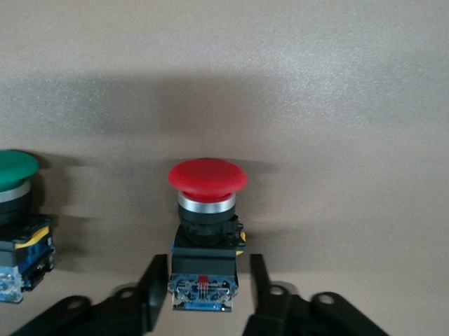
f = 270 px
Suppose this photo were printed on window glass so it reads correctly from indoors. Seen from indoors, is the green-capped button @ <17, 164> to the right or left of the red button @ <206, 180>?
left
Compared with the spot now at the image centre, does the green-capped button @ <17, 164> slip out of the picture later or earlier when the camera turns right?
earlier
